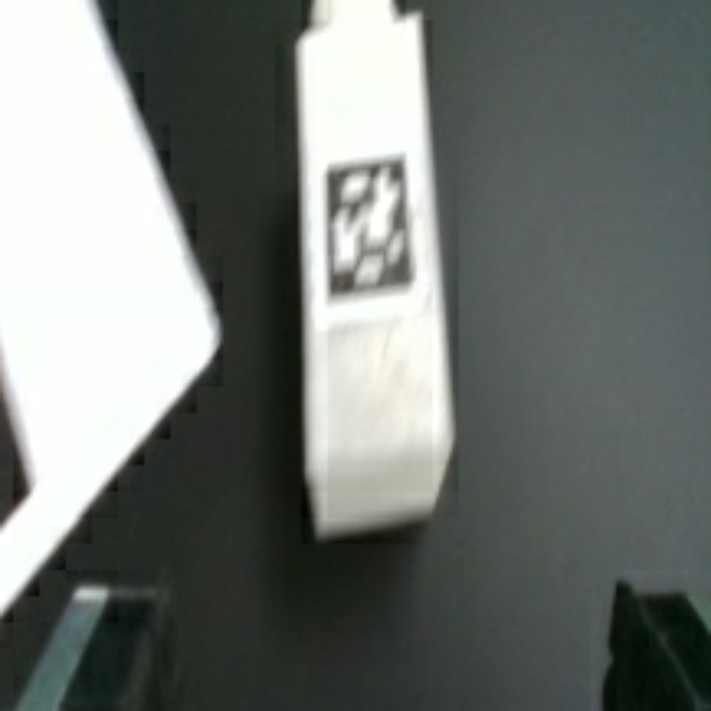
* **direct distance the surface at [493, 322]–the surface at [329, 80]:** 6 centimeters
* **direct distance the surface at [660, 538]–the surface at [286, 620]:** 10 centimeters
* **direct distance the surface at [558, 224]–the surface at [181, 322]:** 11 centimeters
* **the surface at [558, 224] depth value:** 15 centimeters
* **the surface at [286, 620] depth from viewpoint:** 13 centimeters
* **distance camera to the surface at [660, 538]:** 13 centimeters
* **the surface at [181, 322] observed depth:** 15 centimeters
